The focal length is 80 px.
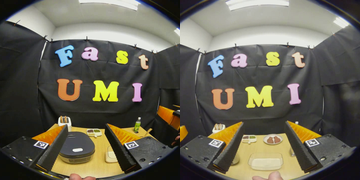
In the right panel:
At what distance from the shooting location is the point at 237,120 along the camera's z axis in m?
0.900

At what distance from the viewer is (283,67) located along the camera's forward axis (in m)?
1.059

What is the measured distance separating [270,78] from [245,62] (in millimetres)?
422

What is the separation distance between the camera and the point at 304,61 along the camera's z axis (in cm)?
110.6

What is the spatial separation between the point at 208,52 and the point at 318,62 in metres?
1.749

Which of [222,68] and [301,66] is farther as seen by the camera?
[301,66]

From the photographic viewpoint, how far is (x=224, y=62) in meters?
0.928

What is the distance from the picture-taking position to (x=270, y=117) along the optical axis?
96.3cm

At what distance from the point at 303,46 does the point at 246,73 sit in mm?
1193

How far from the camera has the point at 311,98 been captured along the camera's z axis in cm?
103.1

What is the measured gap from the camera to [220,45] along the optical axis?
46.03 inches

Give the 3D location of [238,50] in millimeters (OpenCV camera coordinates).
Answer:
(-460, -672, 985)

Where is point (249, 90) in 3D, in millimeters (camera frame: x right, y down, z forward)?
(-258, 1, 976)

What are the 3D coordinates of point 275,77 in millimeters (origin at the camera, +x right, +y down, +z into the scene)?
(79, -188, 1037)

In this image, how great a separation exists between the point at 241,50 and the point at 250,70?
40.4 centimetres

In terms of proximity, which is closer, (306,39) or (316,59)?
(316,59)

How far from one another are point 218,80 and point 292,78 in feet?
3.261

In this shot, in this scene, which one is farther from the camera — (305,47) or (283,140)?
(305,47)

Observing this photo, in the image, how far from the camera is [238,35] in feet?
4.059

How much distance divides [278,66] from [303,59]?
1.588 feet

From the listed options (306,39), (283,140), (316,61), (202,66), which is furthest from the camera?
(306,39)

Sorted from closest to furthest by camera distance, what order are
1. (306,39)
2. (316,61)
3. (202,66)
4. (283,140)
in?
(283,140) → (202,66) → (316,61) → (306,39)

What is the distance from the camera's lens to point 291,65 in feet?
3.520
